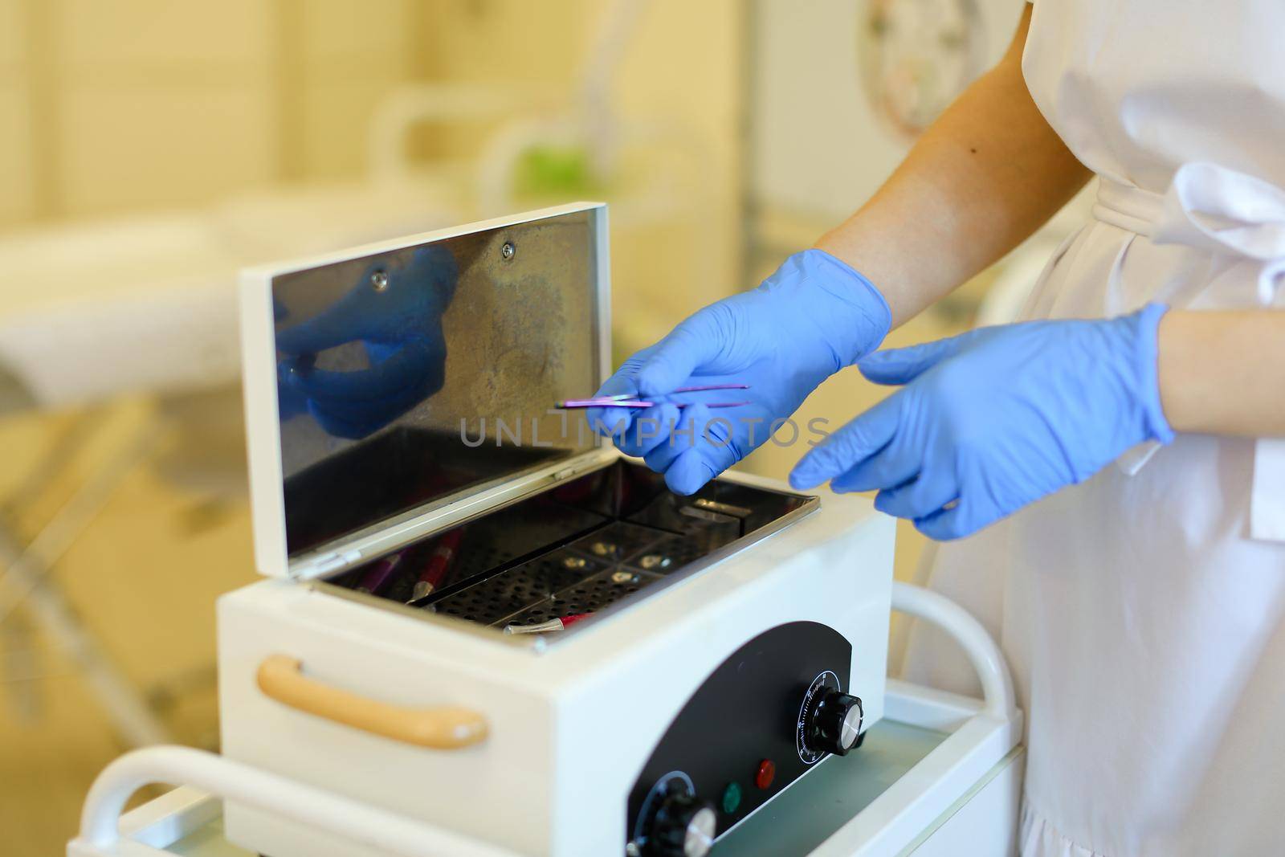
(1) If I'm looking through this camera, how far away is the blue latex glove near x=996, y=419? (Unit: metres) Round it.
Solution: 1.12 metres
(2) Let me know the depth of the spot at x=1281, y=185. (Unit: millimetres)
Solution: 1186 millimetres
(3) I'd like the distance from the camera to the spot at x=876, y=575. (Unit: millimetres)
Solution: 1243 millimetres
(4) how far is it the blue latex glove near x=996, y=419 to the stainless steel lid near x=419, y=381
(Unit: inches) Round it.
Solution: 13 inches
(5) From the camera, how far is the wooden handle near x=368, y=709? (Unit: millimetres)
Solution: 1042 millimetres
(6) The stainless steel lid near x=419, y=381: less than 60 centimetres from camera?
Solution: no
